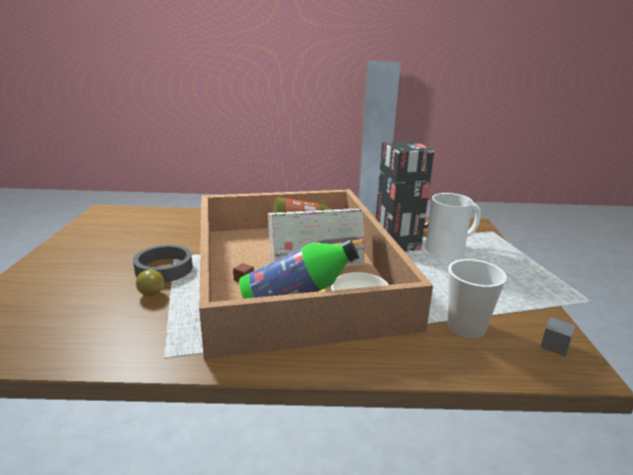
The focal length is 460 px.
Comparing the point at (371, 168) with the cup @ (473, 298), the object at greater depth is the point at (371, 168).
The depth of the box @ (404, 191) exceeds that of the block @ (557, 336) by 21.9 centimetres.
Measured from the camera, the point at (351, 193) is 93.5 centimetres away.
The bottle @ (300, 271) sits 59.6 centimetres from the camera.
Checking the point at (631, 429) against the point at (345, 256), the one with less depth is the point at (345, 256).
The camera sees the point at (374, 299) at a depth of 59.1 centimetres.
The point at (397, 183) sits 79.6 centimetres from the camera.
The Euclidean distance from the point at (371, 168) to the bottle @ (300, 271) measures 237.4 centimetres.
